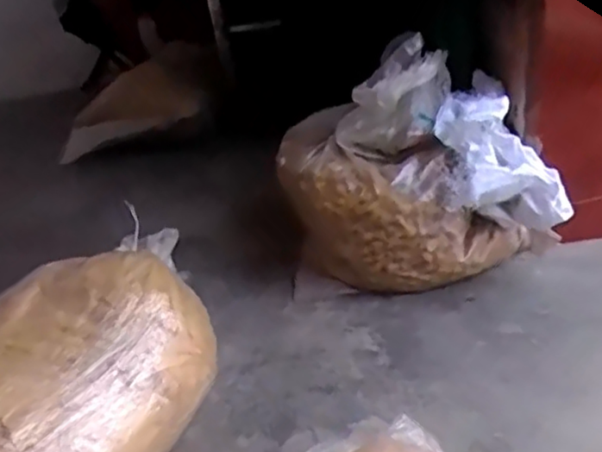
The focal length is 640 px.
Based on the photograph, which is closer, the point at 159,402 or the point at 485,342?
the point at 159,402

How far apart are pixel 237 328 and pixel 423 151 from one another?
498 millimetres

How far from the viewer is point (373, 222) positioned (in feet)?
3.79

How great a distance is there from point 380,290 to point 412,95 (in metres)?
0.37

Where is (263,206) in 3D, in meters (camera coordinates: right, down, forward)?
(-0.089, -0.046, 1.521)

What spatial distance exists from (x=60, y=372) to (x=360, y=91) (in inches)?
27.47

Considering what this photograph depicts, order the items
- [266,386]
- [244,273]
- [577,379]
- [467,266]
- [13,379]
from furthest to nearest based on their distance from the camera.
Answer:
[244,273] → [467,266] → [266,386] → [577,379] → [13,379]

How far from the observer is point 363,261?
1.23 m

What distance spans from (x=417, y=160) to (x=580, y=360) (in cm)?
42.9

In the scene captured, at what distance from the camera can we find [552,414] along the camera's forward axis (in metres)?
0.93

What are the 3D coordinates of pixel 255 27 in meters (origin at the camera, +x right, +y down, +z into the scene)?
(-0.155, -0.682, 2.208)

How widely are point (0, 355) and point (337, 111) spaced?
0.74 m

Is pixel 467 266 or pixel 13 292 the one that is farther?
pixel 467 266

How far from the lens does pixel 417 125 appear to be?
1.20 m

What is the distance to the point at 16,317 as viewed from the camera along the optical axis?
0.95 meters

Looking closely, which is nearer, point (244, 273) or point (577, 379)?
point (577, 379)

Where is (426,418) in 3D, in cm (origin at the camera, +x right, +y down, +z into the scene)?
(18.9, 29.0, 97.0)

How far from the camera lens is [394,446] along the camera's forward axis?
2.587ft

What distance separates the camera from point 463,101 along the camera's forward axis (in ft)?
3.89

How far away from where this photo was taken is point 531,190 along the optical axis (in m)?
1.14

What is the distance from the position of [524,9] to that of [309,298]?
0.67 meters

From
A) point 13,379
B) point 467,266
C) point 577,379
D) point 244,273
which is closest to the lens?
point 13,379

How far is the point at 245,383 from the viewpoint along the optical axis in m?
1.09
